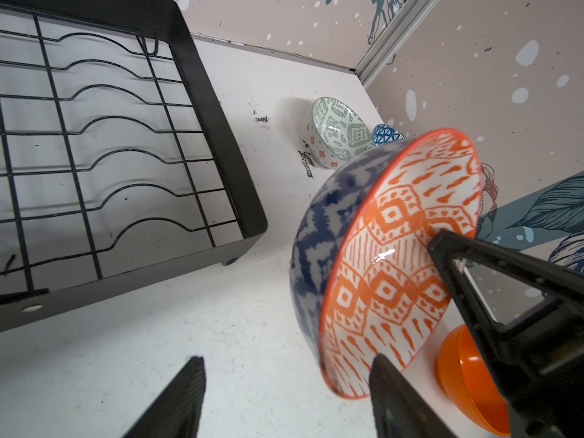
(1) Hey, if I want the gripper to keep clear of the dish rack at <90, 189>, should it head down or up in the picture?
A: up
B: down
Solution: B
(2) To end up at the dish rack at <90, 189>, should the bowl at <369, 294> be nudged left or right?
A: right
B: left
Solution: B
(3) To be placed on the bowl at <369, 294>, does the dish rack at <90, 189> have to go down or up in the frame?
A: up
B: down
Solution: B
